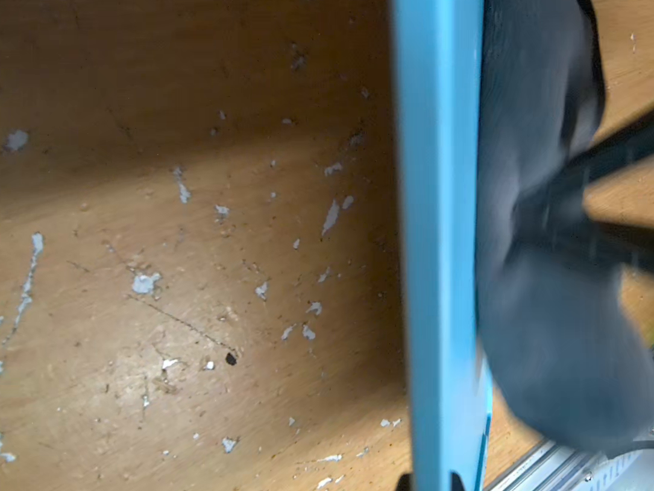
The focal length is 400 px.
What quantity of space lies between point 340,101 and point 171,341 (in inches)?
4.41

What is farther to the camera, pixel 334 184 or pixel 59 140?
pixel 334 184

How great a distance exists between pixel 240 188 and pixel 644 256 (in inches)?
5.94

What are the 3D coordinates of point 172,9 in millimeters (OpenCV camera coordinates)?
(-47, -70, 147)

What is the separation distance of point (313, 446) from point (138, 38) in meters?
0.180

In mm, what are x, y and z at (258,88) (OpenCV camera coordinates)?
(-23, -54, 162)

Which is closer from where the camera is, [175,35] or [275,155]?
[175,35]

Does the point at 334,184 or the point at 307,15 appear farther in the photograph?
the point at 334,184

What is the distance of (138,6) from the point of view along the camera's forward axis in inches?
5.67

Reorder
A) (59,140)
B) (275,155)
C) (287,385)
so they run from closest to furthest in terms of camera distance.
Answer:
1. (59,140)
2. (275,155)
3. (287,385)

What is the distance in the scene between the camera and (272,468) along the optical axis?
20.8cm

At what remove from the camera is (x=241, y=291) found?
7.06 inches

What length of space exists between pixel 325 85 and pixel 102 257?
9.9 cm

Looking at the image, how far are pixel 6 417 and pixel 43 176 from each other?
78 millimetres

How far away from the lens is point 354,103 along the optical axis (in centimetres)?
17.6

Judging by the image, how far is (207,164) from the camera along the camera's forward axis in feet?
0.533

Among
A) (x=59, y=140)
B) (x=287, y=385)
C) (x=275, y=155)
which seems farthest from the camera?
(x=287, y=385)

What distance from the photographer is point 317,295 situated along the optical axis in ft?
0.632

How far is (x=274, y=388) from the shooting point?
7.75 inches

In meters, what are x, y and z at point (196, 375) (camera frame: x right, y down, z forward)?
(-0.051, 0.051, 0.182)

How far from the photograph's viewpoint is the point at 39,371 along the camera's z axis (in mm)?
162

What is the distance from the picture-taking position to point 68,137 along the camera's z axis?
147 millimetres
